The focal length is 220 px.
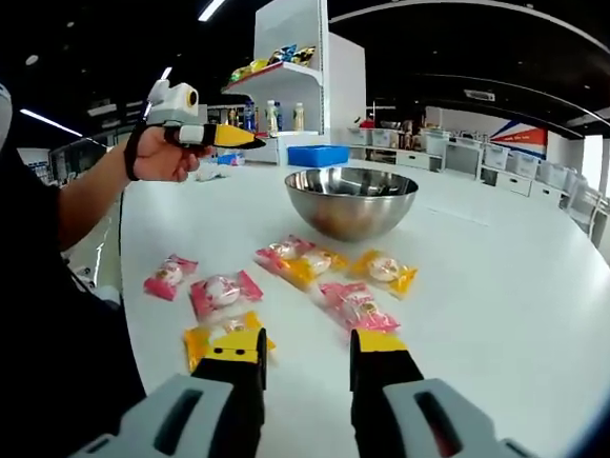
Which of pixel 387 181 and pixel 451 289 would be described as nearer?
pixel 451 289

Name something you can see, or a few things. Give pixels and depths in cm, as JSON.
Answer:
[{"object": "pink-and-yellow packet", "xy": [300, 259], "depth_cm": 26.0}, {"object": "blue bin", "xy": [318, 155], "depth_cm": 94.6}, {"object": "steel bowl", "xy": [351, 202], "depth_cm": 24.3}]

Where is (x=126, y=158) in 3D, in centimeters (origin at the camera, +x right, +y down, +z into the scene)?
(-26.2, -10.1, 23.6)

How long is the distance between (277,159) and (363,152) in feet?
7.140

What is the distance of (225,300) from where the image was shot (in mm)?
204

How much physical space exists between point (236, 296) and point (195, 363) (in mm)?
89

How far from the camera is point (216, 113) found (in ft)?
20.377

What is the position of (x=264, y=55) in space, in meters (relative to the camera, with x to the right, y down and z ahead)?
(-0.310, -1.302, 1.275)

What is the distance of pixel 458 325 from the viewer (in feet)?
0.537

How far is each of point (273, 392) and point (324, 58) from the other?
56.30 inches

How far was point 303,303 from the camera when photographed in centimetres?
21.6

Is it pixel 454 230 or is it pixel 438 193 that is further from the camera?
pixel 438 193

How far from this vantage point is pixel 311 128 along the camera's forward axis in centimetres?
121.5

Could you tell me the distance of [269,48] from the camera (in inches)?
47.91

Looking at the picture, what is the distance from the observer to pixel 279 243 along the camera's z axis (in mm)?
292

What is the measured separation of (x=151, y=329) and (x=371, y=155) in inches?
117.11

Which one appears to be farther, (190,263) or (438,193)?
(438,193)

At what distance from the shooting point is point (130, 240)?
34.3 centimetres
